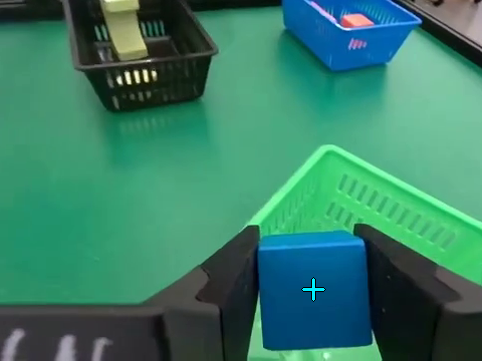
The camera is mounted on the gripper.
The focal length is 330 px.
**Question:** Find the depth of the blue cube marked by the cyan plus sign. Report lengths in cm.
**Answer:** ~8.6 cm

